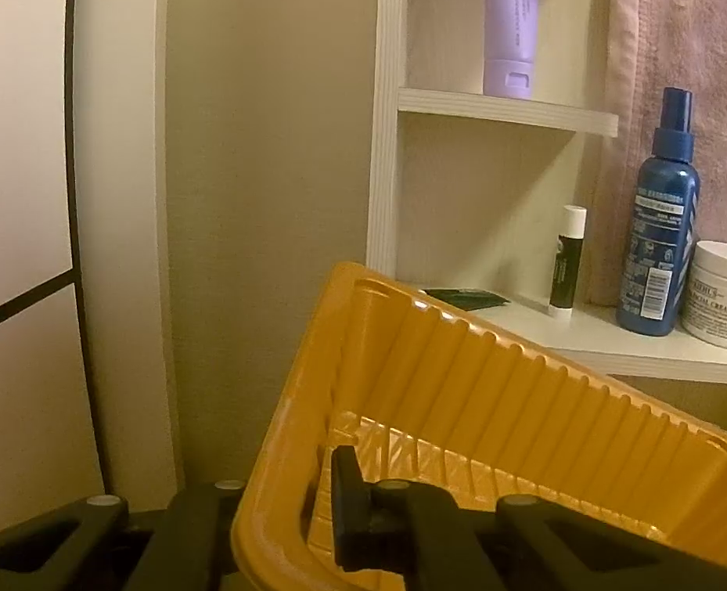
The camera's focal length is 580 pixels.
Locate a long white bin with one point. I don't see a long white bin.
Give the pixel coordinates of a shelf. <722, 361>
